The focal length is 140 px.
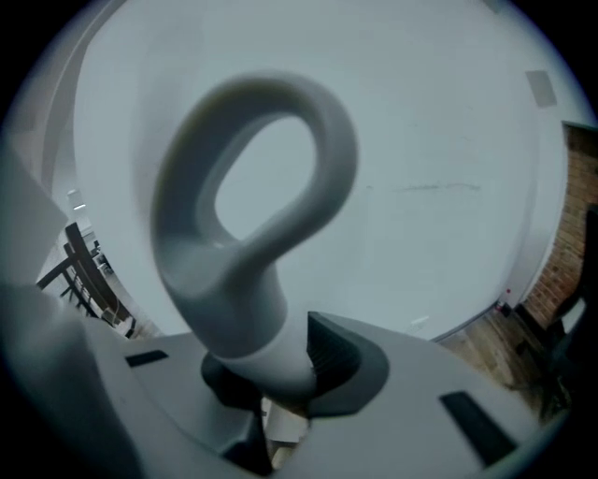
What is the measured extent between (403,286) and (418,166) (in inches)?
11.77

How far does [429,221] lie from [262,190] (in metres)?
0.354

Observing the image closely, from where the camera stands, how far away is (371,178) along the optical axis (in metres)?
0.217

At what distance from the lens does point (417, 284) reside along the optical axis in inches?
12.76

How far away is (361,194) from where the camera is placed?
23.0 centimetres

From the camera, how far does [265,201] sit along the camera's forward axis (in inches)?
9.39

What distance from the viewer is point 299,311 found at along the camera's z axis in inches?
14.15

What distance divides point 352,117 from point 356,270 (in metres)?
0.296

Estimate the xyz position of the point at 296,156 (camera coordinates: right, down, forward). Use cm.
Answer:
(-0.6, -13.6, 20.6)

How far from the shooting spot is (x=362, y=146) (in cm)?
19.6

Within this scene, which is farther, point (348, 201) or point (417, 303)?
point (417, 303)

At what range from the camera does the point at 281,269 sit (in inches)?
11.85

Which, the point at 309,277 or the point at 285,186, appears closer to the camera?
the point at 285,186

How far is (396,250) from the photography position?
0.908ft

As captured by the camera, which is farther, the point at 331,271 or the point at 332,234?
the point at 331,271

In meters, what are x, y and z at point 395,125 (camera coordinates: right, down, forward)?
(0.164, -0.200, 0.175)

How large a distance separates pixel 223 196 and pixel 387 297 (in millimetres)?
461

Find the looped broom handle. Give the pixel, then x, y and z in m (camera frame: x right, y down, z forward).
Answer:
(250,224), at (-0.094, -0.031, 0.257)
